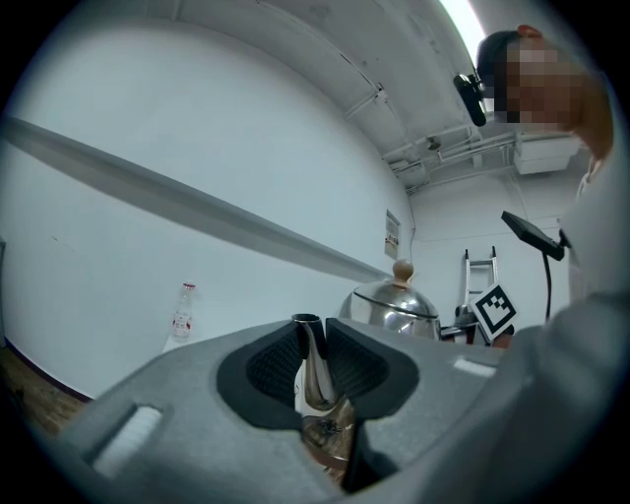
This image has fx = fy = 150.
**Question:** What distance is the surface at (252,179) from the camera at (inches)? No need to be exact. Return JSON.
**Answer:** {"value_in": 24}

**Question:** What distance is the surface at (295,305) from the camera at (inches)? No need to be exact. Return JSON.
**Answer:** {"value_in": 36}

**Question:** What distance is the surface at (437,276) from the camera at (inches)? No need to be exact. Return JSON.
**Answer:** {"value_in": 65}

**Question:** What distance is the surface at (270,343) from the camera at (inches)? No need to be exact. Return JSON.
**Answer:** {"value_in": 3}

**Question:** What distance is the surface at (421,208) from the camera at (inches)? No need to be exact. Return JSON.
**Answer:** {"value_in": 79}

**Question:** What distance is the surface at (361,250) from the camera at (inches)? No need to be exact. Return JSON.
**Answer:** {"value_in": 43}

